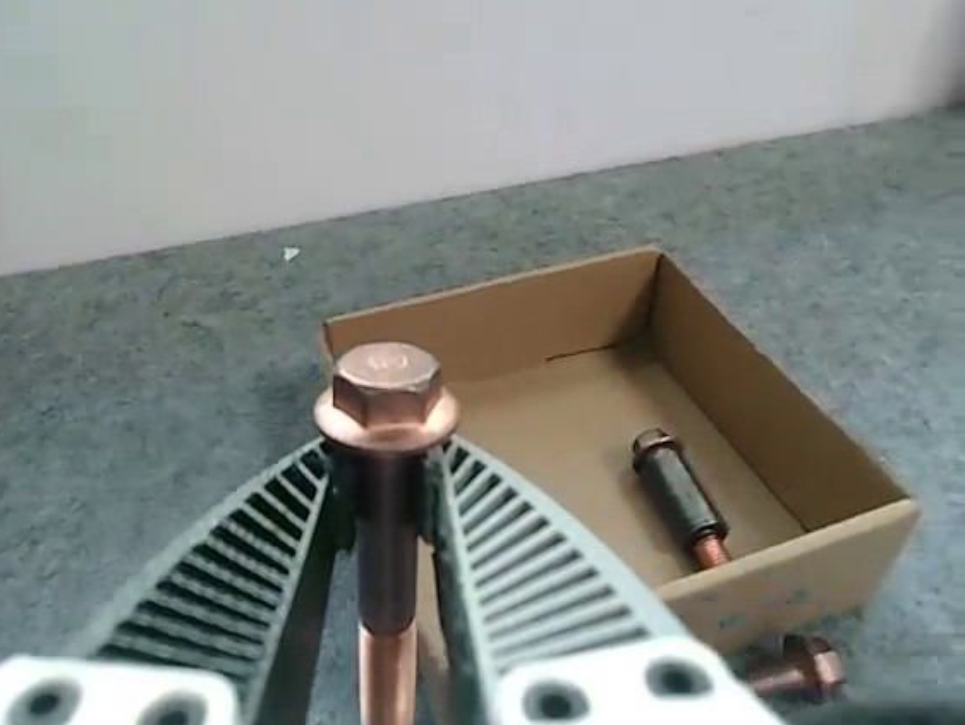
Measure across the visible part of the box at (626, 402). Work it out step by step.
True span ≈ 17.5 cm
Opposite edges: (474, 286), (872, 591)
Span in pixels = √((872 − 474)² + (591 − 286)²) = 501 px
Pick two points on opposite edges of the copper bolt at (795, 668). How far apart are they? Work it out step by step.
True span ≈ 1.6 cm
Opposite edges: (793, 692), (798, 636)
Span in pixels = √((798 − 793)² + (692 − 636)²) = 56 px
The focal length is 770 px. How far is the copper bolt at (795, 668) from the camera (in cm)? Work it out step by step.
Distance = focal length × true span / span in pixels = 770 × 1.6 / 56 = 22.0 cm
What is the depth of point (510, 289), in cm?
32.7
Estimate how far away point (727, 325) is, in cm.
30.8
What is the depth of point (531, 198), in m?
0.479
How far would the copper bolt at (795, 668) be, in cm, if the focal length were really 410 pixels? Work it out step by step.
Distance = focal length × true span / span in pixels = 410 × 1.6 / 56 = 11.7 cm
